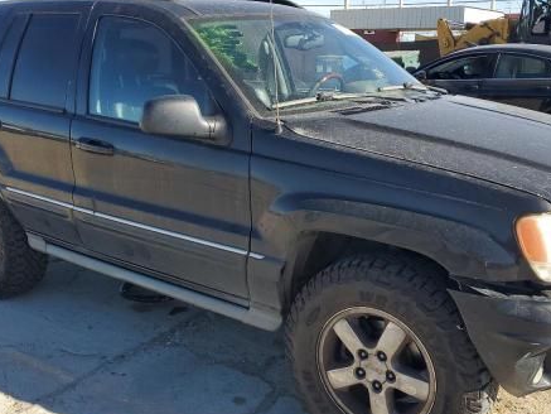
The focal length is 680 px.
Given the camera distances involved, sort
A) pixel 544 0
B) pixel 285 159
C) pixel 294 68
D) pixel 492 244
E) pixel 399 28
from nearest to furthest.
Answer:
pixel 492 244 < pixel 285 159 < pixel 294 68 < pixel 544 0 < pixel 399 28

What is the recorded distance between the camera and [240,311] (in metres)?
3.21

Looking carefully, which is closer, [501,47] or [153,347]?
[153,347]

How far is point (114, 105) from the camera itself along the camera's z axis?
3608mm

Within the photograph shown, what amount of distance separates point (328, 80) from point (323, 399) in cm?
164

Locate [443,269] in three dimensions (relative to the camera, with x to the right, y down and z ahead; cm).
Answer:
(65, 24, 261)

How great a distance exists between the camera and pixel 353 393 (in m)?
2.93

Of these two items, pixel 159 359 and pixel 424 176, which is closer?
pixel 424 176

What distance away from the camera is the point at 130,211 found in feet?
11.6

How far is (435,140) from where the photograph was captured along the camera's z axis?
2.84 meters

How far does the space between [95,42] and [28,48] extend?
657mm

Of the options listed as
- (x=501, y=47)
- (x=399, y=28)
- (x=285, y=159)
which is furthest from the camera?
(x=399, y=28)

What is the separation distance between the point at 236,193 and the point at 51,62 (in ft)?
5.42

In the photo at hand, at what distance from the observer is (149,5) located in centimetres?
356

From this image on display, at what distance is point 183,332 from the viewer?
13.7ft

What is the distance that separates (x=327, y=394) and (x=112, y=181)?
1.57m

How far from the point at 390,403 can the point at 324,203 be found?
875mm

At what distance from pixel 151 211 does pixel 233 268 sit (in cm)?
57

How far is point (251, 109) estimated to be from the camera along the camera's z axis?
121 inches

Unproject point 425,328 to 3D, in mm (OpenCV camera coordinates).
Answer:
(570, 462, 2548)

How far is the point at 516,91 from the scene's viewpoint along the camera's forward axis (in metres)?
9.04

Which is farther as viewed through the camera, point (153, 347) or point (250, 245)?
point (153, 347)

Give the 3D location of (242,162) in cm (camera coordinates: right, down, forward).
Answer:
(-14, -20, 301)
